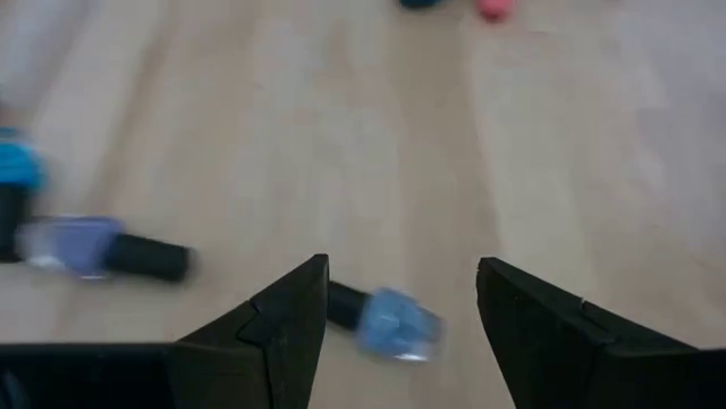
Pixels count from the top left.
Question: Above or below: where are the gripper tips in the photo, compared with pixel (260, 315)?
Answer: Above

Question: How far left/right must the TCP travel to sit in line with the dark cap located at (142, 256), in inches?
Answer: Left: 4.0in

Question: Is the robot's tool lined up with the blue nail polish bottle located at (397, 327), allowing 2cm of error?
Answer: No

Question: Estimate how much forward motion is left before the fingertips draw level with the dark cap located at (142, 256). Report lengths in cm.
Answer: 3.5cm

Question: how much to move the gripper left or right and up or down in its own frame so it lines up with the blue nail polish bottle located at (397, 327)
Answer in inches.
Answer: Right: 0.1in and down: 1.4in

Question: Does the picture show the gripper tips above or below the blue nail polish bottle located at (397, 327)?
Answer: Above

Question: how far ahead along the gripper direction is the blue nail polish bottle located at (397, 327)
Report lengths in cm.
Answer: 1.8cm

